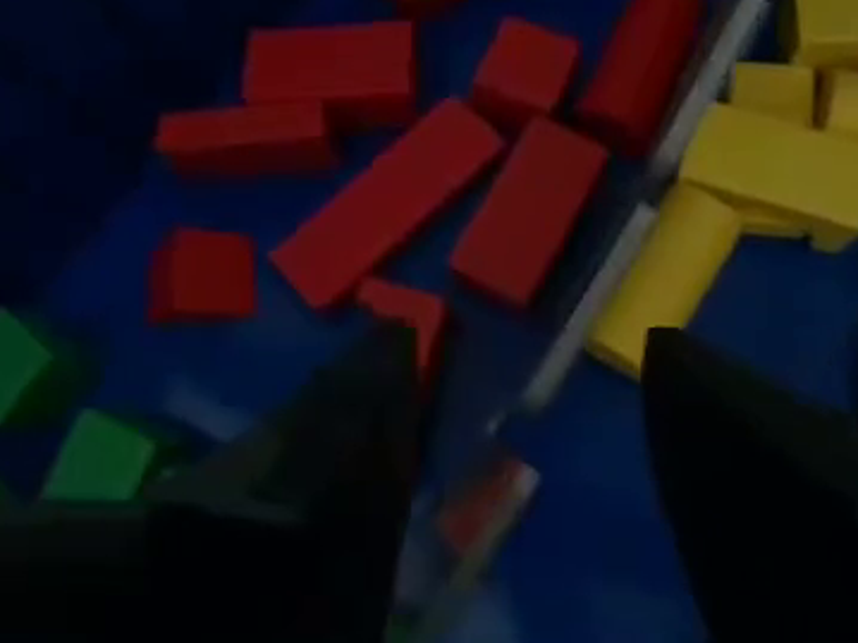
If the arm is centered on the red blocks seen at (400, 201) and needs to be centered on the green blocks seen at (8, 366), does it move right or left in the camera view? left
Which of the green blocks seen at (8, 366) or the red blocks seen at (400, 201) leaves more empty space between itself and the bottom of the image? the red blocks
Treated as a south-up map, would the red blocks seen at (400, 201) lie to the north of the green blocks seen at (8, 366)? no
